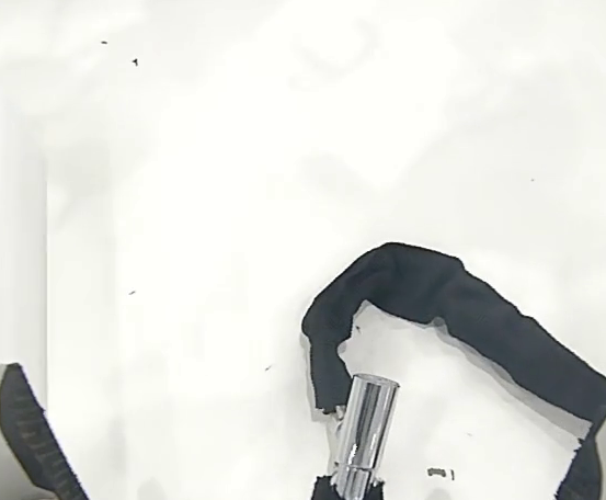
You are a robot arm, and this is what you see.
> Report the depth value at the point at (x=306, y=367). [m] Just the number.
0.236
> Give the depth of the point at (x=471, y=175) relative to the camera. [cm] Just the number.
29.9
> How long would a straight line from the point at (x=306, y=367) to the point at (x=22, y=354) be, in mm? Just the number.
123
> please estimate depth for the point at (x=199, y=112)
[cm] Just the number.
32.1
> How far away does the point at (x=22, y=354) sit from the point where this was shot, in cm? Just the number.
22.3
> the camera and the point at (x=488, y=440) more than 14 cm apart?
Yes
